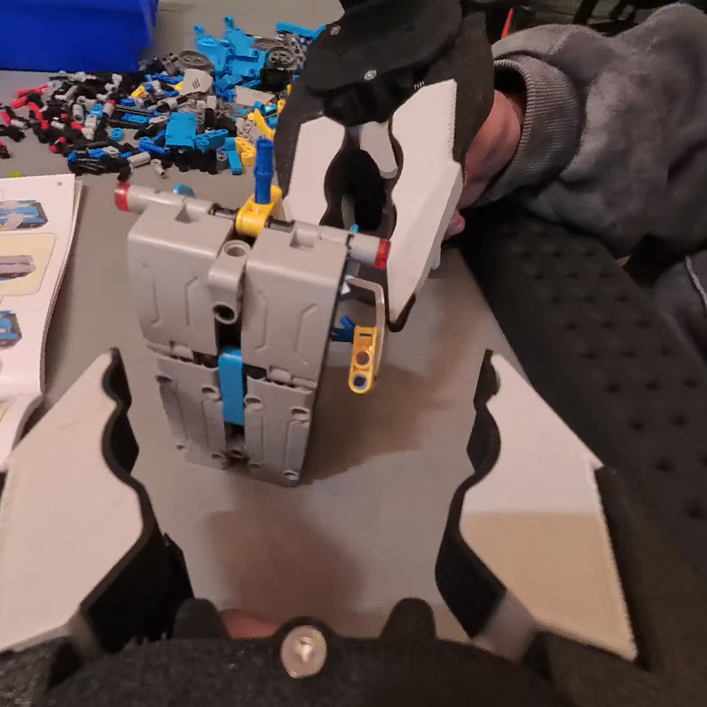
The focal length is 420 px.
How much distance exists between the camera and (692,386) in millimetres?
243

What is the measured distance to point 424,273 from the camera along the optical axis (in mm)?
162

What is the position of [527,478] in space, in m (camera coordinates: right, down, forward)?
(0.033, 0.025, 0.084)

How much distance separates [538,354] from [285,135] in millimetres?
178

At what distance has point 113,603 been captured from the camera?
0.056 meters

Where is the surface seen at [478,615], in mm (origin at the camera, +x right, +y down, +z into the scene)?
(20, 44, 70)

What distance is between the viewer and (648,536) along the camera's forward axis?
0.074 m

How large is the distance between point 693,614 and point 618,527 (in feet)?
0.049

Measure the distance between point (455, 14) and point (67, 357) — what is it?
23.7cm

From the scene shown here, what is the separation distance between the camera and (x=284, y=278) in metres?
0.106

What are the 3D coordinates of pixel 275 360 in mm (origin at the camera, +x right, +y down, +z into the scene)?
(-25, 3, 124)

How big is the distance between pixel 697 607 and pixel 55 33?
1.811 feet

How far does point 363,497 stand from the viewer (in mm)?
187

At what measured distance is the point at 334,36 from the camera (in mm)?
210

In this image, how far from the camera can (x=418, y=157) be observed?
17.1cm

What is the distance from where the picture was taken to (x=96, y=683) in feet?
0.139

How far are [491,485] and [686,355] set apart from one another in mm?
239
